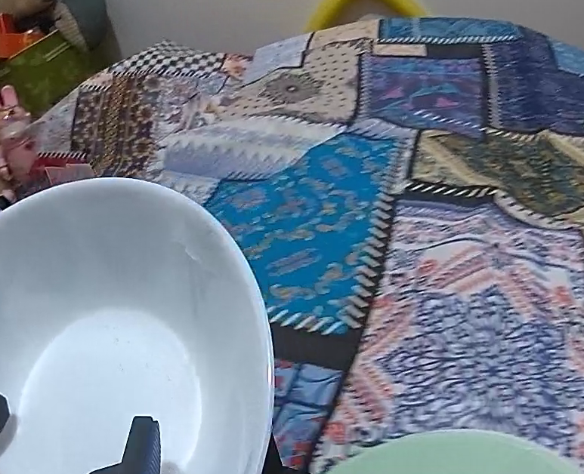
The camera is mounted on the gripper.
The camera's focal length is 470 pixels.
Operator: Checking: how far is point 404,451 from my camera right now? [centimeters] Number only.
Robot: 19.8
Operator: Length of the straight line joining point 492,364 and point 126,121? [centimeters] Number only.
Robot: 83.6
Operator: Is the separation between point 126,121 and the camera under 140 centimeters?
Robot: yes
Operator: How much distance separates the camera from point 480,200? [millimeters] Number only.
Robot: 381
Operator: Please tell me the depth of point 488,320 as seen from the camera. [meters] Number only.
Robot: 0.280
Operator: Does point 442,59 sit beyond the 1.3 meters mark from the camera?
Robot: no
